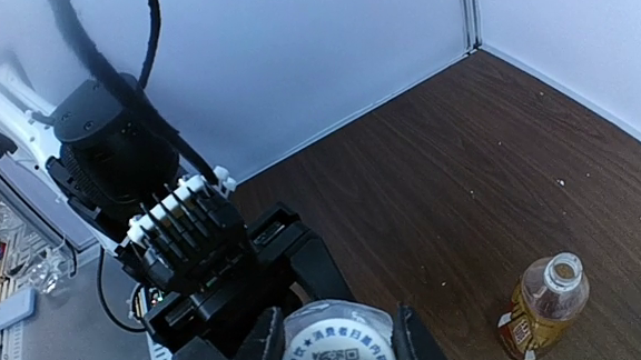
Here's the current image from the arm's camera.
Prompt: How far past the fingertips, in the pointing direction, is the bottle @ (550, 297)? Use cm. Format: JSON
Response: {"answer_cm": 10.9}

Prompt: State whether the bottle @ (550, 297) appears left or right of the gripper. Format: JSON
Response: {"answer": "right"}

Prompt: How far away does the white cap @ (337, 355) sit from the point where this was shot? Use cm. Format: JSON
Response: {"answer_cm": 7.9}

